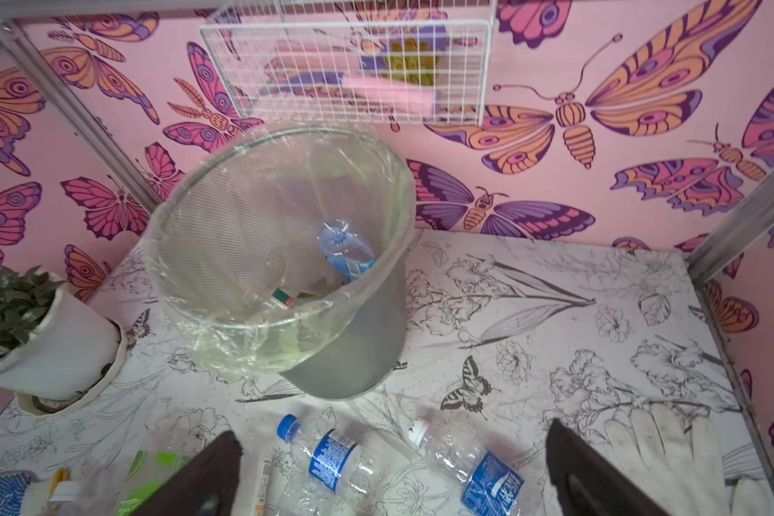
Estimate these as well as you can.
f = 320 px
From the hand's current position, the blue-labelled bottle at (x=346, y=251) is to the left.
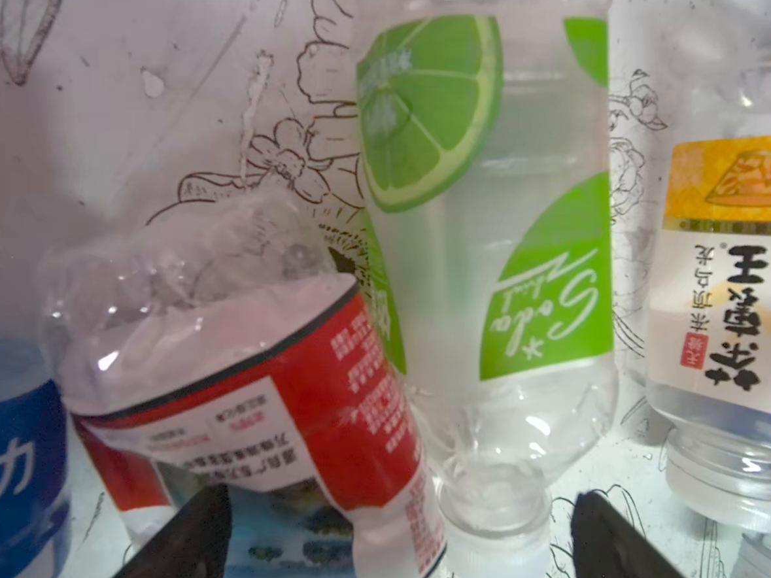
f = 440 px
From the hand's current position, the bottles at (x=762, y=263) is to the right.
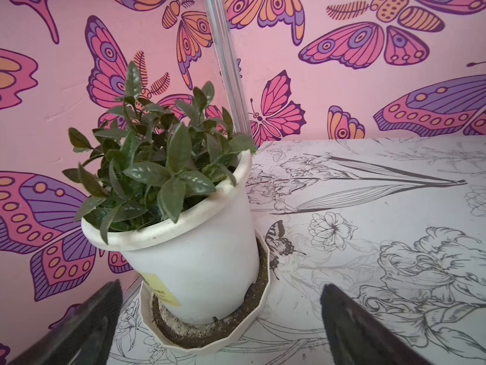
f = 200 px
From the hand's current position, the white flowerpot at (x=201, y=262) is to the left.
